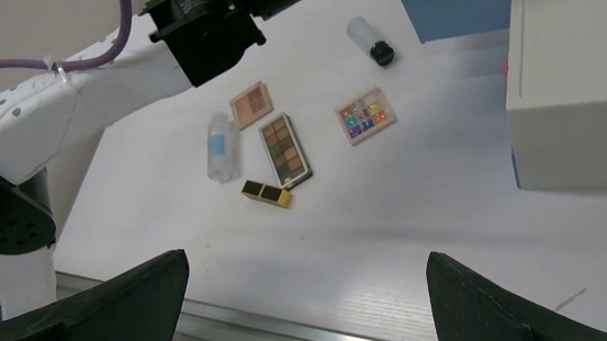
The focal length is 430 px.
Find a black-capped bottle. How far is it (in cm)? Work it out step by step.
Position in the image: (370, 44)
Edge pixels: (361, 50), (380, 31)
Apparent span = √((380 − 361)² + (50 − 31)²) = 27 px
Real span ≈ 3.9 cm
Distance = focal length × real span / apparent span = 430 × 3.9 / 27 = 62.1 cm
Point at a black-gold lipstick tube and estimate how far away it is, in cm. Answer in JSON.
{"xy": [266, 194], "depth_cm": 61.6}
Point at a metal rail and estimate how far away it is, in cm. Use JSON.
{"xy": [322, 334], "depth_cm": 52.4}
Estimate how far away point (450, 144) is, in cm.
53.9
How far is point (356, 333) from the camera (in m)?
0.505
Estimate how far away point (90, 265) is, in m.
0.774
